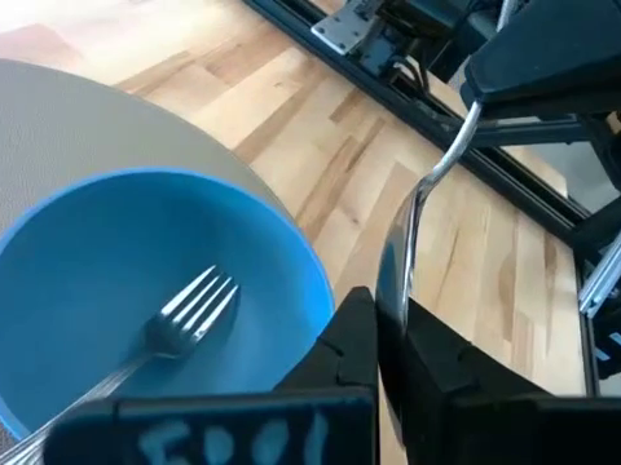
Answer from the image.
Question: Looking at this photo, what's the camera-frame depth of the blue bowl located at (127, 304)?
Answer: 9.4 in

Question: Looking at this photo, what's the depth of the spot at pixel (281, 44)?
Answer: 19.4 in

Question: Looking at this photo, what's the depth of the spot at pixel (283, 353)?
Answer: 9.3 in

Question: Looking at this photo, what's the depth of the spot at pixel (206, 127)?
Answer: 14.3 in

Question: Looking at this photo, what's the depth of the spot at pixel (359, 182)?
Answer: 16.2 in

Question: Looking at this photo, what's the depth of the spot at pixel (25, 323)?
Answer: 7.1 in

